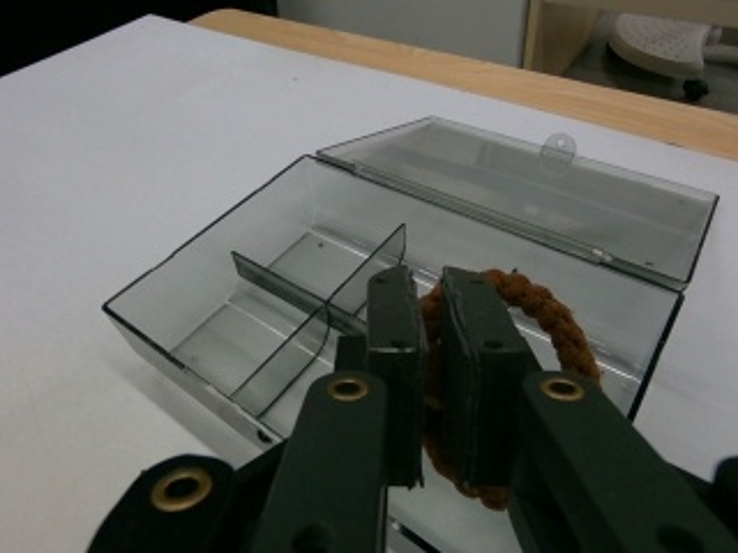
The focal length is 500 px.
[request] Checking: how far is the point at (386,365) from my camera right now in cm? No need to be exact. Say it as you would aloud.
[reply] Seven centimetres
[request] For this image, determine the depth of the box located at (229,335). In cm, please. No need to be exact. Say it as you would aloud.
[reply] Twenty-three centimetres
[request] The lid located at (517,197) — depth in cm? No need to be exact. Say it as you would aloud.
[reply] Twenty-eight centimetres
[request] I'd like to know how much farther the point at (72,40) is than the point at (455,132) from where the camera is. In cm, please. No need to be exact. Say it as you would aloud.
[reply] Sixty-nine centimetres
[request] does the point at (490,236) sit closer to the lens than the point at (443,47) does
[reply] Yep
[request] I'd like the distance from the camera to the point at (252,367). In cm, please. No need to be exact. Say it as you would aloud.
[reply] Twenty-two centimetres
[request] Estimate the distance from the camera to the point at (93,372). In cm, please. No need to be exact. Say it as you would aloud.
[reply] Twenty-three centimetres
